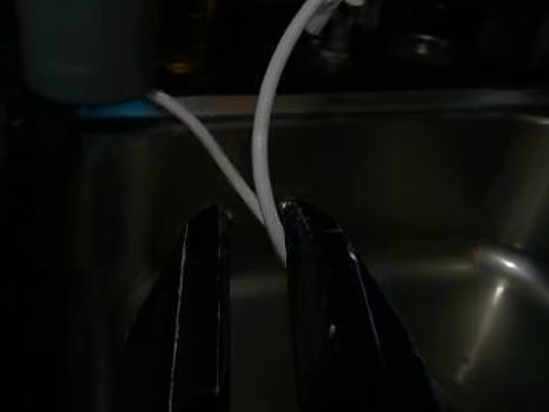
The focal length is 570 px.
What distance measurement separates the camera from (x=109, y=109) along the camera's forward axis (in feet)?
1.48

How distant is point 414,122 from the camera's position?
1.788 feet

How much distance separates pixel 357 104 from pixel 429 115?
2.88 inches

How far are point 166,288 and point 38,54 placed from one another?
387 millimetres

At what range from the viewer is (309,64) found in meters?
0.55

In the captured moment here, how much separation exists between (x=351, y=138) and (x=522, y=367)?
268 millimetres

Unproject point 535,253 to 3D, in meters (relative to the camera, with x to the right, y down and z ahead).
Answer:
(0.275, 0.049, 0.631)

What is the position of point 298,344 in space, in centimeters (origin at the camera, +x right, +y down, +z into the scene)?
(0.3, 2.0, 8.6)

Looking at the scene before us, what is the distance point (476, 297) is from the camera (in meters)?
0.61

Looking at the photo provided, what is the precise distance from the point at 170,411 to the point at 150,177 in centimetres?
41.7

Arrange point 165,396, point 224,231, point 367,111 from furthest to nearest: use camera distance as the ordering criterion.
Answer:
point 367,111
point 224,231
point 165,396

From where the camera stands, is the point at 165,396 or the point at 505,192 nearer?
the point at 165,396

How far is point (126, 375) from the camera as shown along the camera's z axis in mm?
68

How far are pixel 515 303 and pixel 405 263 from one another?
115mm

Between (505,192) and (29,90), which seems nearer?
(29,90)

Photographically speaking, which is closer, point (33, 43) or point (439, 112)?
point (33, 43)

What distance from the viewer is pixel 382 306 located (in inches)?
3.20

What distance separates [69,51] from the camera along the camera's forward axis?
40.0cm

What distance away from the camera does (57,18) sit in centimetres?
38.6

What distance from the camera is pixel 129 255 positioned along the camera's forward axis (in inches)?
18.49

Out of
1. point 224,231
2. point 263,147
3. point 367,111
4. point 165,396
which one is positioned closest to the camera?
point 165,396

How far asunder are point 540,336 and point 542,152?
0.598 ft

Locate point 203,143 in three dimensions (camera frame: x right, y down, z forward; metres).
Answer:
(-0.060, -0.054, 0.473)
